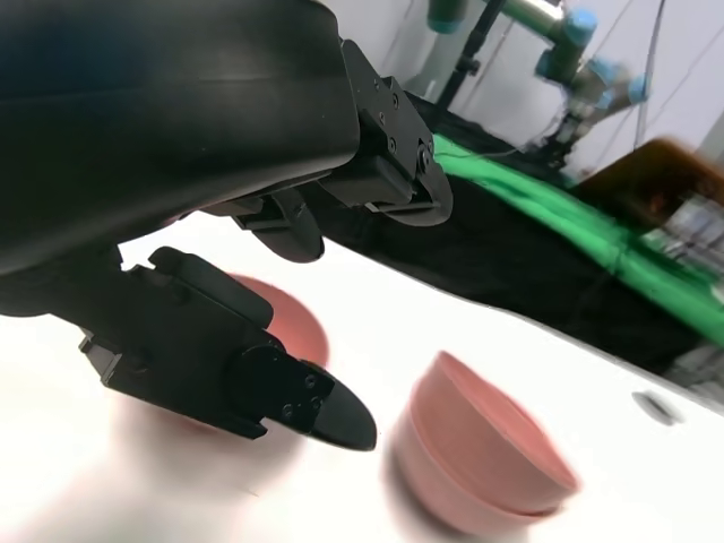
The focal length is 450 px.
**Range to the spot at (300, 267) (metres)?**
Roughly 0.495 m from the viewpoint.

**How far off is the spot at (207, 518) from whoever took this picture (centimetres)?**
Somewhere near 23.2 cm.

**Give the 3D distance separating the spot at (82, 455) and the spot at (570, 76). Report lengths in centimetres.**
Approximately 153.5 cm.

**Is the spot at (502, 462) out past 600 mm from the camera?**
no

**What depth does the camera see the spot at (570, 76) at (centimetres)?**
Approximately 136.3 cm.

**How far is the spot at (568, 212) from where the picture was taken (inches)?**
Roughly 38.8 in from the viewpoint.

